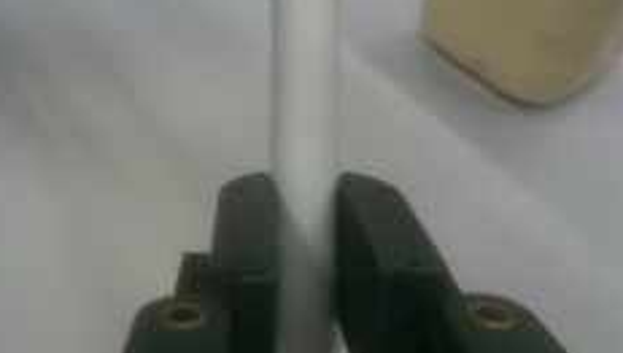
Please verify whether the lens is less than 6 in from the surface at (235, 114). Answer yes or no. No.
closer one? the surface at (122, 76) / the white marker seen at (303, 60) The white marker seen at (303, 60) is closer.
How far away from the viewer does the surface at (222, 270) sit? About 69 mm.
